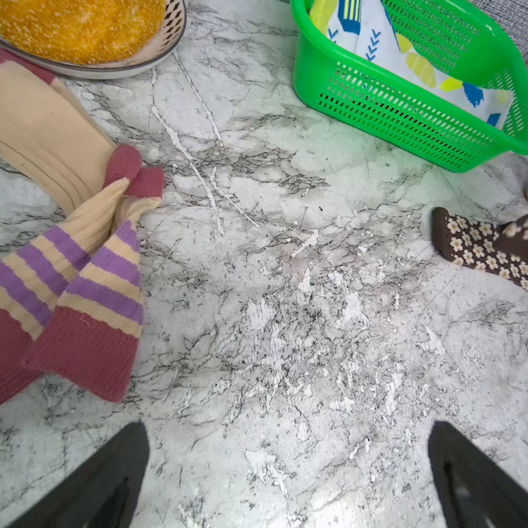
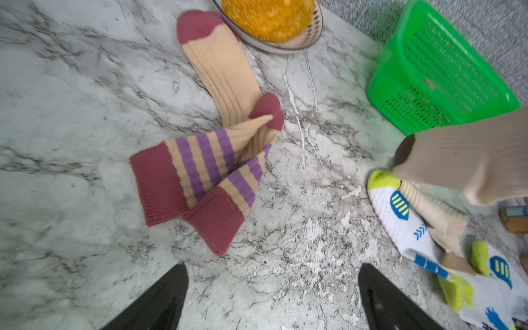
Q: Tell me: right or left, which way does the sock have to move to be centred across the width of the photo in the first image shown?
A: left
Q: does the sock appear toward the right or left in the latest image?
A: right
